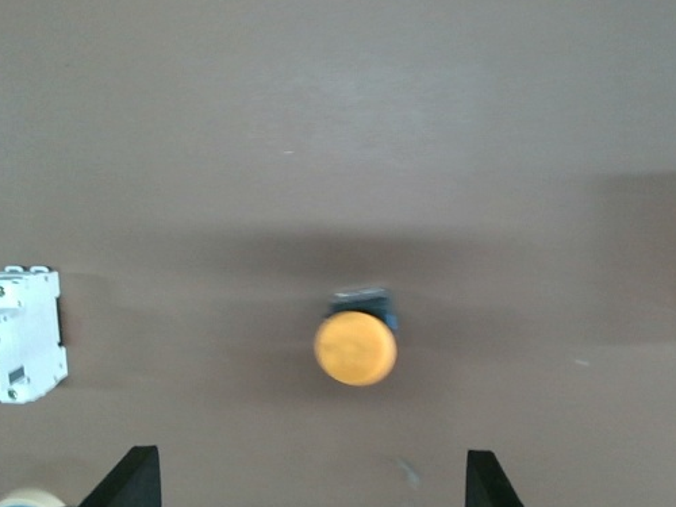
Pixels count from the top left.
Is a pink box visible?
no
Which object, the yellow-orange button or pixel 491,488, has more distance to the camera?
the yellow-orange button
